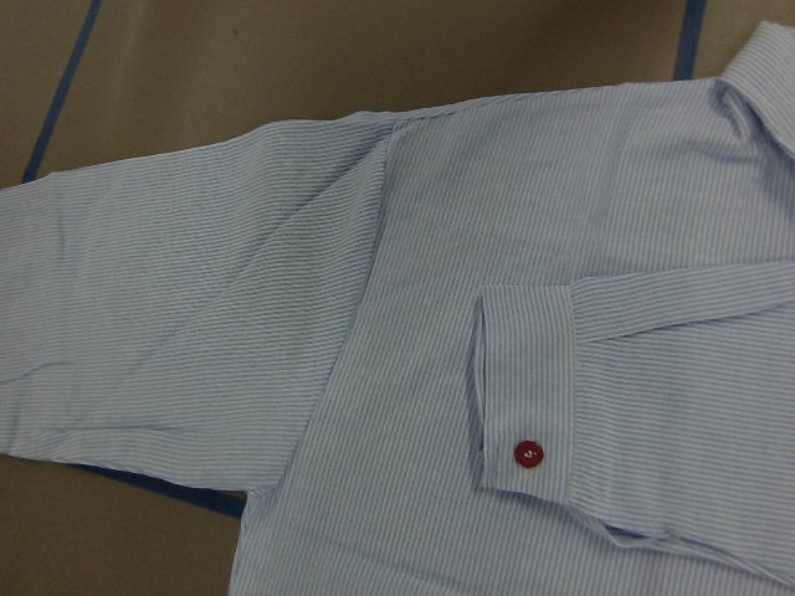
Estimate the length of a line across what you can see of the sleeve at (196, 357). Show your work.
Actual size: about 20.0 cm
Edges: (196, 148), (196, 486)
Size in pixels = 486 - 148 = 338 px
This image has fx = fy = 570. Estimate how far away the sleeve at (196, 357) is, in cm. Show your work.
Distance from the camera = focal length * actual size / size in pixels = 570 * 20.0 / 338 = 33.7 cm
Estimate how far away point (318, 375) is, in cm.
31.3
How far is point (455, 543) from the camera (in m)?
0.265
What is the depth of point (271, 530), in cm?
29.7
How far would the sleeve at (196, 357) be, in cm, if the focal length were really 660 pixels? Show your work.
Distance from the camera = focal length * actual size / size in pixels = 660 * 20.0 / 338 = 39.1 cm
